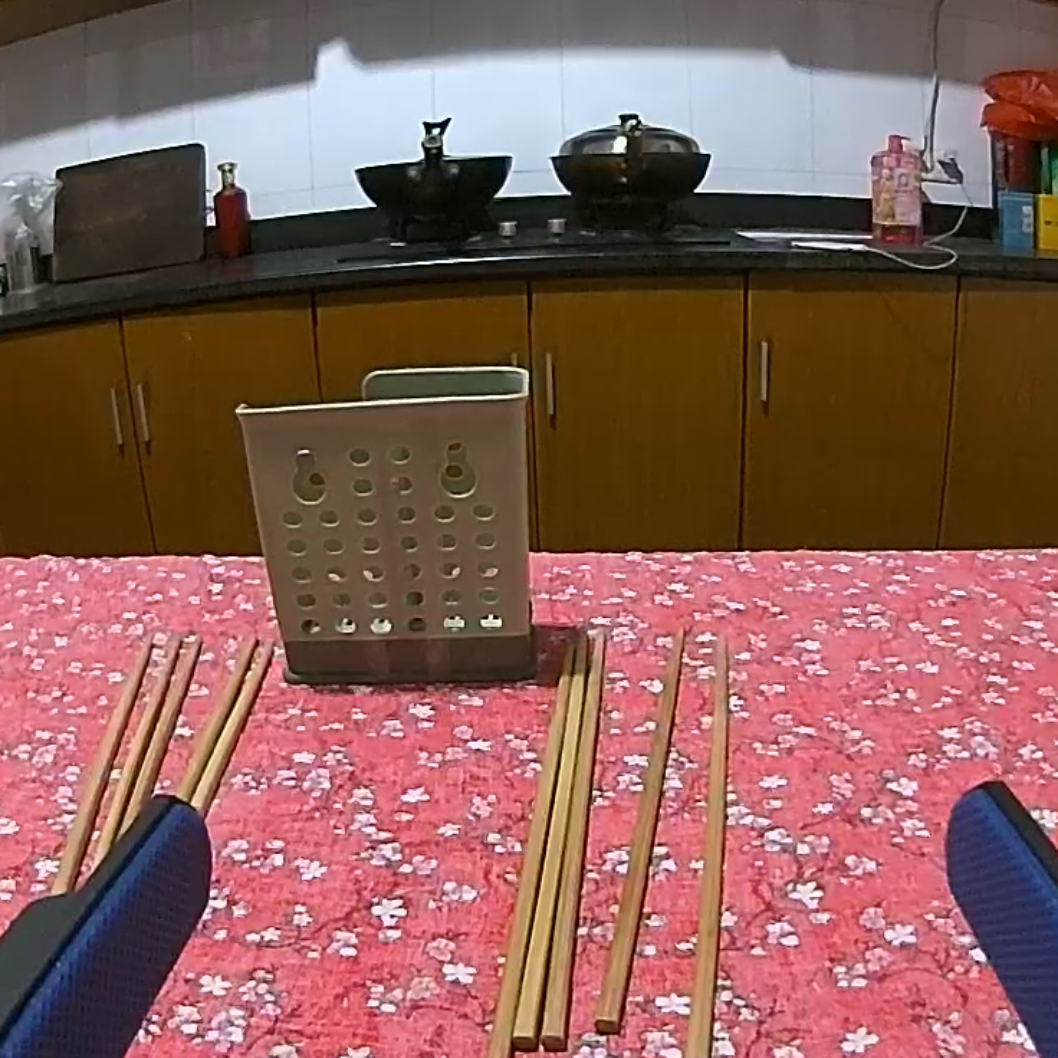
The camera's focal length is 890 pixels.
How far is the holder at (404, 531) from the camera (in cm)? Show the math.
Physical size ≈ 12.9 cm
Opposite edges: (259, 538), (529, 522)
Size in the image = √((529 − 259)² + (538 − 522)²) = 270 px
Depth = focal length × physical size ÷ size in the image = 890 × 12.9 ÷ 270 = 42.5 cm
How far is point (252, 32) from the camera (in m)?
1.759
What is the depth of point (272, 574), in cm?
41.3
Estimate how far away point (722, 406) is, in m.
1.568
